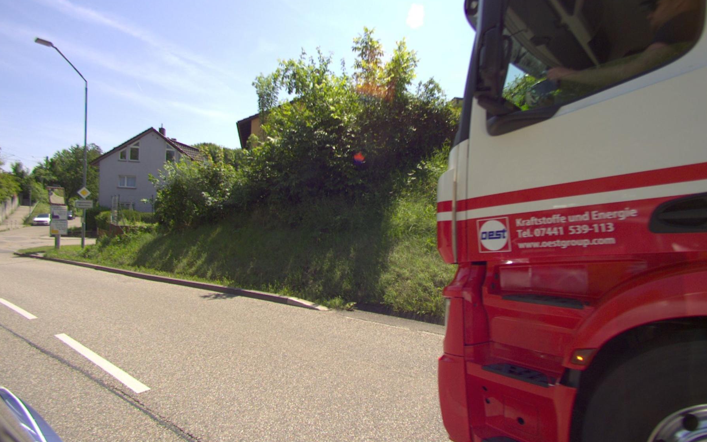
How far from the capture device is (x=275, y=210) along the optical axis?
12108 millimetres

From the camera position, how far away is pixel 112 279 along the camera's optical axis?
1074 cm

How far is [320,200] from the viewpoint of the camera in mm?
11924

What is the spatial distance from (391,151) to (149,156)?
38421 mm

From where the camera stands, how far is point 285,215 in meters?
11.7

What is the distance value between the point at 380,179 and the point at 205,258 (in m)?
5.80

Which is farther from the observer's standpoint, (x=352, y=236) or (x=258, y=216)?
(x=258, y=216)

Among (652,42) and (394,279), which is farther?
(394,279)

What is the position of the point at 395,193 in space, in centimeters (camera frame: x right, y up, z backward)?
(107, 68, -1011)

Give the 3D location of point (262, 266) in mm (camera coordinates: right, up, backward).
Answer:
(-2382, -1149, -10154)

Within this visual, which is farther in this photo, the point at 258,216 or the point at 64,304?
the point at 258,216

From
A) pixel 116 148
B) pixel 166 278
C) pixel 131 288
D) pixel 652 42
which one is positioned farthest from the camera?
pixel 116 148

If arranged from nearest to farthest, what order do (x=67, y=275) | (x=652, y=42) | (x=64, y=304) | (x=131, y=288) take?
1. (x=652, y=42)
2. (x=64, y=304)
3. (x=131, y=288)
4. (x=67, y=275)

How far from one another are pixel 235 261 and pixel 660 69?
1055 cm

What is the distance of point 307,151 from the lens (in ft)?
36.2

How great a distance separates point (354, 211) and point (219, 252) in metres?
4.54

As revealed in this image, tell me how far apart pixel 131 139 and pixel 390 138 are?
38853mm

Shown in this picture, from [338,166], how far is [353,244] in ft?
9.84

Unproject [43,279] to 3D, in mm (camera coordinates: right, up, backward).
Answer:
(-8731, -1588, -10745)

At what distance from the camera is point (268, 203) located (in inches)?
496

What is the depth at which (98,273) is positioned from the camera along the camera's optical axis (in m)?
12.0

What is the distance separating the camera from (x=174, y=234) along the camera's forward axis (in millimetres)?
14454

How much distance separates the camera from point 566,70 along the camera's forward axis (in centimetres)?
199
